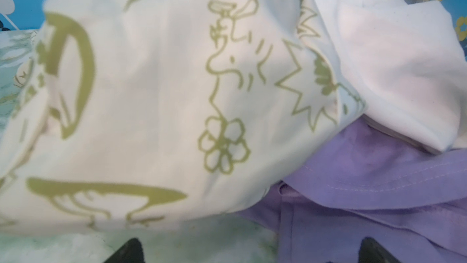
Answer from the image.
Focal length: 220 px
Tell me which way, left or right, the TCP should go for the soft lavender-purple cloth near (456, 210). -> right
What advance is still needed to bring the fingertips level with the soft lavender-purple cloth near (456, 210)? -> 0.031m
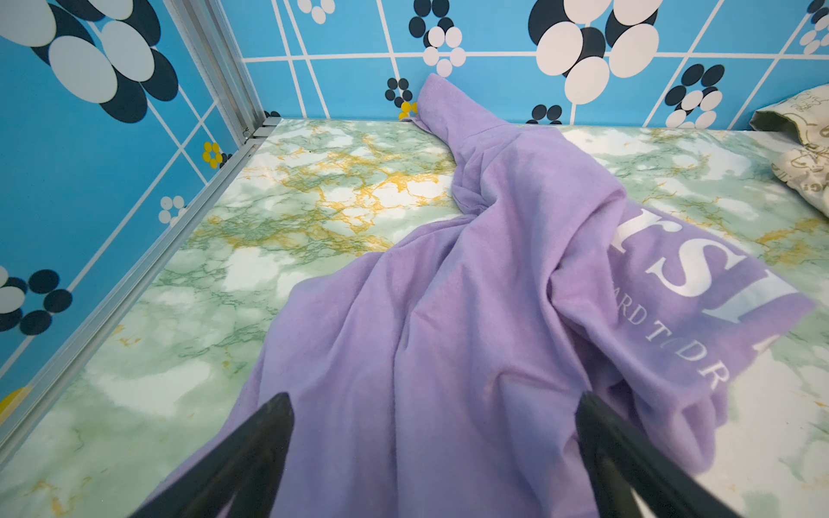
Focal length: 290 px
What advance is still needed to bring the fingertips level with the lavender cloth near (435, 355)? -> 0.057m
